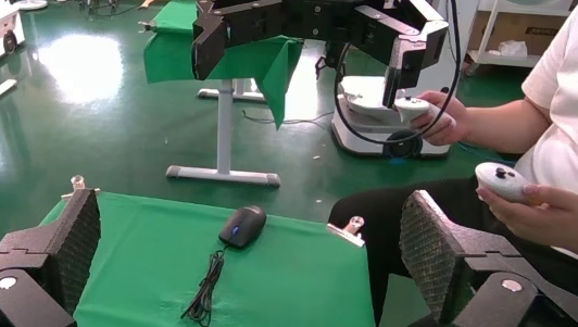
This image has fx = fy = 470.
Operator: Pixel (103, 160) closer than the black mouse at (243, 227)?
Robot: no
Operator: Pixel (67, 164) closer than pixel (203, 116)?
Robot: yes
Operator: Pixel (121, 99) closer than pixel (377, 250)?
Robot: no
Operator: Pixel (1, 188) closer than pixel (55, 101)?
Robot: yes
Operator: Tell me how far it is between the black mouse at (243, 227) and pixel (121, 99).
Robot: 2.64 metres
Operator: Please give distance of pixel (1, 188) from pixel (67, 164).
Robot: 0.36 metres
